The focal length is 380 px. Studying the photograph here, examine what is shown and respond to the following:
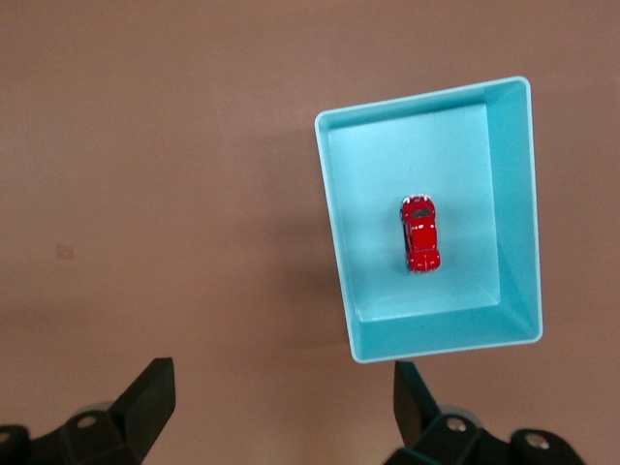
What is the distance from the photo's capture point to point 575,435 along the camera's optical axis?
59.6cm

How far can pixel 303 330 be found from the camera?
59.3cm

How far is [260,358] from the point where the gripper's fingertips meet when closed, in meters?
0.472

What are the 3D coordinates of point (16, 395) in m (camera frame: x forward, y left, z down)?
(0.653, 0.519, 0.284)

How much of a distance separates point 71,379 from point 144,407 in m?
0.659

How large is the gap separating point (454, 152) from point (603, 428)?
1.645 ft

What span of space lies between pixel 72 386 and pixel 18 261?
0.757ft

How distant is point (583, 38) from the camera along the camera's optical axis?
19.10 inches

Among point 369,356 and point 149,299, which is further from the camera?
point 149,299

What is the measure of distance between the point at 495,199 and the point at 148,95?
1.700 feet

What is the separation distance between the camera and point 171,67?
0.527 m

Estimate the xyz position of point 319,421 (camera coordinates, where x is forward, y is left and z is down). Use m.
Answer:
(0.623, -0.011, 0.314)

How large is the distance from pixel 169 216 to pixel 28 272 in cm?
26.2

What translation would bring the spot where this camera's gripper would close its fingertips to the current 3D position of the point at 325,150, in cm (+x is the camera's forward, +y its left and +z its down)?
(32.1, -2.7, -16.7)

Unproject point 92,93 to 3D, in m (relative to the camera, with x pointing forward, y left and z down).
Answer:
(0.542, 0.321, -0.205)

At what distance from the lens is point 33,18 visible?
1.730 feet

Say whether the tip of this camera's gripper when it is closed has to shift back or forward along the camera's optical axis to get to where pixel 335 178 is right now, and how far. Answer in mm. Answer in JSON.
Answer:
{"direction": "forward", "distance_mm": 380}

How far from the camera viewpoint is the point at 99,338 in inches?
24.42

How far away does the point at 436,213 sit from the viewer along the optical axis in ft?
1.787

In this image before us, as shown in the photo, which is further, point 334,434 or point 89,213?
point 334,434

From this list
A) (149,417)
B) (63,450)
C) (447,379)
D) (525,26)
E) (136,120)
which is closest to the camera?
(63,450)

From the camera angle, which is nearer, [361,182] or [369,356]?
[369,356]

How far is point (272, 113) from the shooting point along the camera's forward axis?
1.742 ft

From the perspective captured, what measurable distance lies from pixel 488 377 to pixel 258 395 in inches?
14.67

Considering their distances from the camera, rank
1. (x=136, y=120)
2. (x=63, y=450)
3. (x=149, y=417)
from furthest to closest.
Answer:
(x=136, y=120) → (x=149, y=417) → (x=63, y=450)

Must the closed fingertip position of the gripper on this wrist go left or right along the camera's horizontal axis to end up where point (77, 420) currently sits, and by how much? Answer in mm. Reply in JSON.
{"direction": "left", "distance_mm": 57}

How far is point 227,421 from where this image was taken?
2.083 feet
